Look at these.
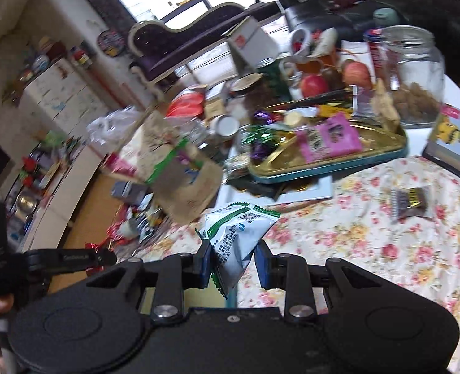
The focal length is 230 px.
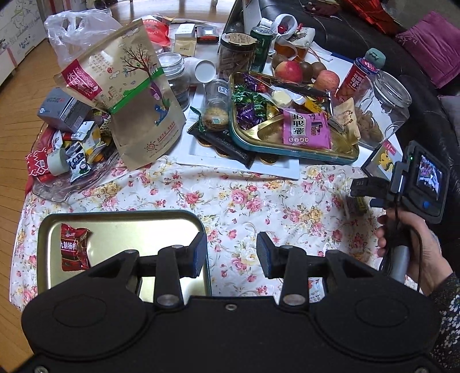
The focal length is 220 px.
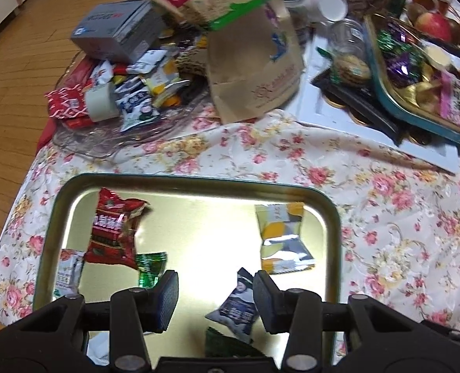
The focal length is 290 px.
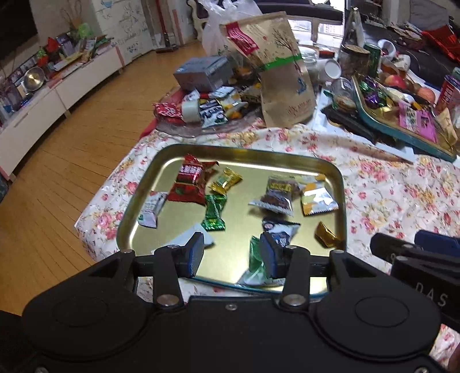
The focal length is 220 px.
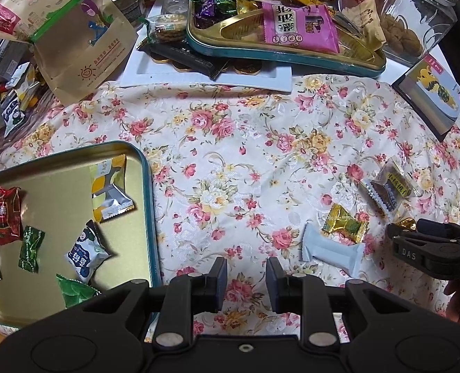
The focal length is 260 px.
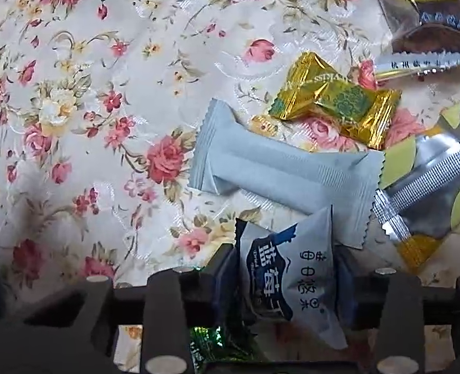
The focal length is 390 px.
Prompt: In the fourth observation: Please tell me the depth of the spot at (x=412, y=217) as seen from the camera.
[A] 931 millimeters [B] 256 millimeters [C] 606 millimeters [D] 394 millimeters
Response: [B] 256 millimeters

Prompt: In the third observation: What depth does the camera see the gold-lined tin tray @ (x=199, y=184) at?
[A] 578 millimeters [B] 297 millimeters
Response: [B] 297 millimeters

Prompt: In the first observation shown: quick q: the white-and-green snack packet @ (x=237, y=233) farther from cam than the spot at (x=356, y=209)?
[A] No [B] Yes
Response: [A] No

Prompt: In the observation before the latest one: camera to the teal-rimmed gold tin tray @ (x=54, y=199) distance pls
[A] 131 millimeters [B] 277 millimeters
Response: [B] 277 millimeters

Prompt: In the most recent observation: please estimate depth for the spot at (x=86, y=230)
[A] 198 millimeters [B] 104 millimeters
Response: [A] 198 millimeters

